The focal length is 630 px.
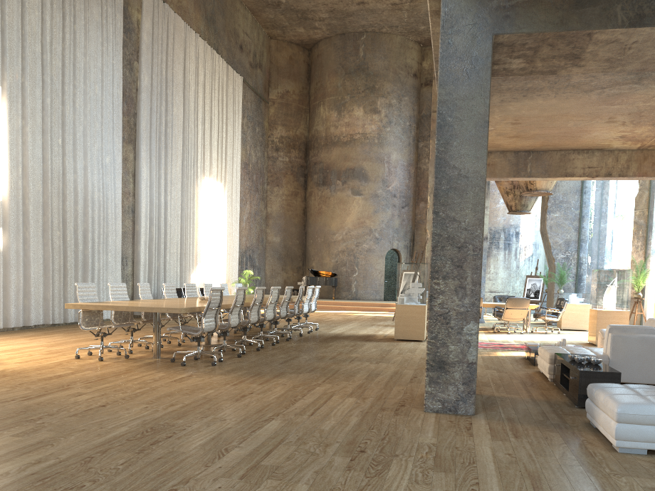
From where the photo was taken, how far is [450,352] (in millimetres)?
5470

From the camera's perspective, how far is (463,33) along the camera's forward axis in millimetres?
5624

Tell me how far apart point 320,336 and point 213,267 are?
9.85 metres

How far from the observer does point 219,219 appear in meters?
22.2

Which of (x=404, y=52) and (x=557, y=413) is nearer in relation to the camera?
(x=557, y=413)

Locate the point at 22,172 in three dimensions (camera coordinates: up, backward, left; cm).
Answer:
(139, -1231, 588)

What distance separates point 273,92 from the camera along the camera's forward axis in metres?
28.6

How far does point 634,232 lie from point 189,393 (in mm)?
14175

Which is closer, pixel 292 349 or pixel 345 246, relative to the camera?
pixel 292 349

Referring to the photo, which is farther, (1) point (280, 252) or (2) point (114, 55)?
(1) point (280, 252)

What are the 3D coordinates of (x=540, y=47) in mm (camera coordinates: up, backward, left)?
(1730, -5825, -1875)

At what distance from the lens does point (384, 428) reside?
4.81m

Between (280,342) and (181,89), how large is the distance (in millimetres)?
10834

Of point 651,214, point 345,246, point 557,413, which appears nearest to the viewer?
point 557,413

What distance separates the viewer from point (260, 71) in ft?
89.7

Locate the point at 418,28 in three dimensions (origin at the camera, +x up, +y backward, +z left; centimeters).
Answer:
(880, -2706, -374)

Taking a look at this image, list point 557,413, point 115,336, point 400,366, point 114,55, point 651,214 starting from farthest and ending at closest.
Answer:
point 651,214
point 114,55
point 115,336
point 400,366
point 557,413

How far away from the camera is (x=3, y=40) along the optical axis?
11.9m

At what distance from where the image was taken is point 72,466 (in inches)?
141

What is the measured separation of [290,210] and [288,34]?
7.37 m

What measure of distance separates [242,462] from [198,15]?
1954 cm

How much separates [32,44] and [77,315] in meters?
5.52

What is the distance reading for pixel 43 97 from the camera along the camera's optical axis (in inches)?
510
